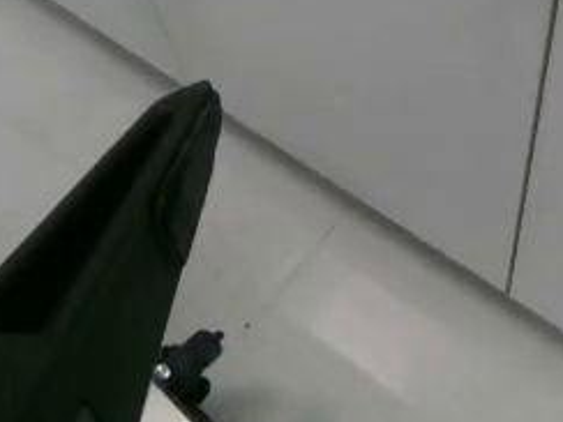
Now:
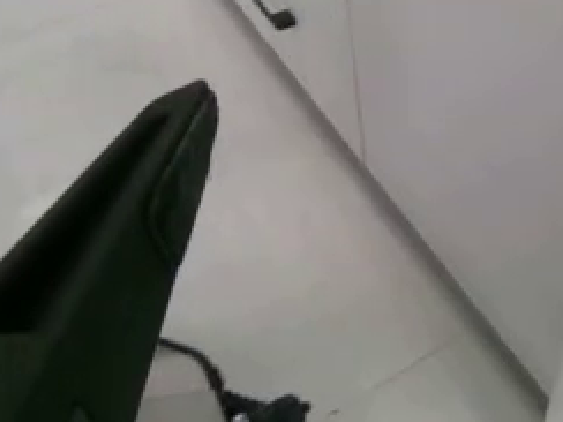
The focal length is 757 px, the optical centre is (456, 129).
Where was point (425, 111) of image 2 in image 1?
[238, 29]
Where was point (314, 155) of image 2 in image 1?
[140, 97]
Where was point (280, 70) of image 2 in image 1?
[71, 21]
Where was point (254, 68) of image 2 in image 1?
[43, 25]
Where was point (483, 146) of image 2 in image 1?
[304, 48]
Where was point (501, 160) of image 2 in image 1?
[325, 56]
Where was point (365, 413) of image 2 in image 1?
[276, 316]
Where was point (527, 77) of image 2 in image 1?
out of view
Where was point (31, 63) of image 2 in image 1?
out of view
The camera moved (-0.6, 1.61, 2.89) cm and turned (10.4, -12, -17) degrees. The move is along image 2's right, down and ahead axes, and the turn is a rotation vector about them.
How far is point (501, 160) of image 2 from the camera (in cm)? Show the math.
Match in image 1: (325, 56)
Lens distortion: small
Corrected for the turn = (325, 56) rotated by (-10.4, 12, 17) degrees = (490, 181)
Disparity in y = 181 − 160 = 21 px
Pixels from centre = 181 − 129 = 52 px
Depth = (focal length × move down − pixels from centre × move ahead) ÷ disparity = (757 × 1.61 − 52 × 2.89) ÷ 21 = (1218.77 − 150.28) ÷ 21 = 1068.49 ÷ 21 = 50.9 cm
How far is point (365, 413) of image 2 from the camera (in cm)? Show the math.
Match in image 1: (276, 316)
Lens distortion: small
Corrected for the turn = (276, 316) rotated by (-10.4, 12, 17) degrees = (363, 419)
Disparity in y = 419 − 413 = 6 px, too small to triangulate
Depth by eye ≈ 72.7 cm
